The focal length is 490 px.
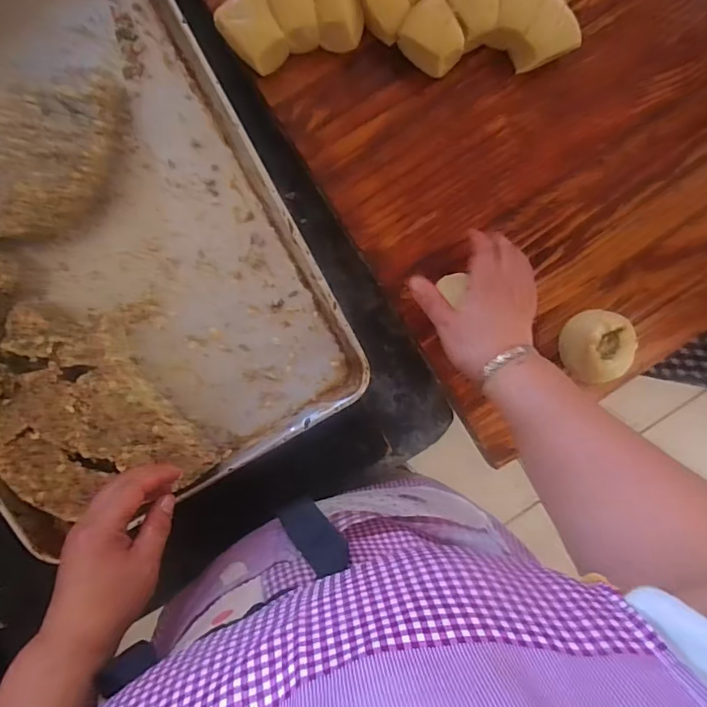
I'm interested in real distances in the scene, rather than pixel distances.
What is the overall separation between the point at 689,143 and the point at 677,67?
3.30 inches

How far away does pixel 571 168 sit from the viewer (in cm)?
55.1

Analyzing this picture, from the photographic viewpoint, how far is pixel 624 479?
0.36m

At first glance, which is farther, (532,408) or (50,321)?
(50,321)

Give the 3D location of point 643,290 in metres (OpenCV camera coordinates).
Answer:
(0.328, -0.071, 0.564)

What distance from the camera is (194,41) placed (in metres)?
0.48

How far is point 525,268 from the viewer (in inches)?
19.04

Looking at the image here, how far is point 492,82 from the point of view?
1.736 ft

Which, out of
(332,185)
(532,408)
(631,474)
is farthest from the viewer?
(332,185)

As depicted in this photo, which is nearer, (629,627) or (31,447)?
(629,627)

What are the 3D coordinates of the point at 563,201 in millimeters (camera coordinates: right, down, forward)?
(231, -167, 549)

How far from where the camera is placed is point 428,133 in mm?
525

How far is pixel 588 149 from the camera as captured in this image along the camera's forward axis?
1.812ft

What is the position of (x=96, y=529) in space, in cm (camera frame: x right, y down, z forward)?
(-18.5, 12.7, 34.3)

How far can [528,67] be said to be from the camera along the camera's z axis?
0.50 meters

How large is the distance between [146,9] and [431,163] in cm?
33.3

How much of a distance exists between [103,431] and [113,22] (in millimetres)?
418

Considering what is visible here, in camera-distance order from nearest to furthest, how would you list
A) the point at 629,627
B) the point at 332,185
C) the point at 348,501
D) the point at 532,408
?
1. the point at 629,627
2. the point at 532,408
3. the point at 348,501
4. the point at 332,185

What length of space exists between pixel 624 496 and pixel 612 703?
22.6cm

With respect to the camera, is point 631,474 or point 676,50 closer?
point 631,474

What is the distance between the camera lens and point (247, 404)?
1.799 feet

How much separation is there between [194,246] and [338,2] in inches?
10.69

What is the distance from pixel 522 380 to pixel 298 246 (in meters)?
0.26
